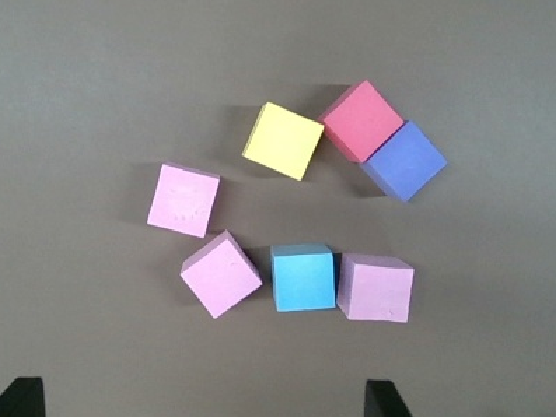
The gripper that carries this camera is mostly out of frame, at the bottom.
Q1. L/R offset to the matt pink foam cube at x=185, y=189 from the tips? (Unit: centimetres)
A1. left 4 centimetres

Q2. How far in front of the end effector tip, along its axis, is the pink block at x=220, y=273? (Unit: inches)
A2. 16 inches

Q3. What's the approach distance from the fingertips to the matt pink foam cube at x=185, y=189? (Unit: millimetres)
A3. 391 millimetres

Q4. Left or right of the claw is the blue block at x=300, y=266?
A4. right

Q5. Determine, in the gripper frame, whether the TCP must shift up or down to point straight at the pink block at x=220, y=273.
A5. down

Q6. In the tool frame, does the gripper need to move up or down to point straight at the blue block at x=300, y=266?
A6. down

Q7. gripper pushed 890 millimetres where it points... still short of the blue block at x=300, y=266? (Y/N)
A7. N

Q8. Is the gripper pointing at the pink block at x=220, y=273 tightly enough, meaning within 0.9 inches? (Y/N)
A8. N

